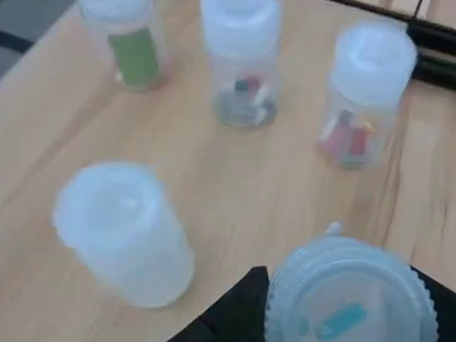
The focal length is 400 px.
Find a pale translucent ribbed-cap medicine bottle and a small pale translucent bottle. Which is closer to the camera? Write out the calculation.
Pale translucent ribbed-cap medicine bottle: at (119, 10), depth ≈ 17.3 cm
Small pale translucent bottle: at (116, 224), depth ≈ 11.6 cm
Comparison: 11.6 < 17.3
Closer: small pale translucent bottle
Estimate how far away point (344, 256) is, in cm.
7.8
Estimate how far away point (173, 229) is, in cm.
13.2
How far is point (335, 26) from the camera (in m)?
0.237
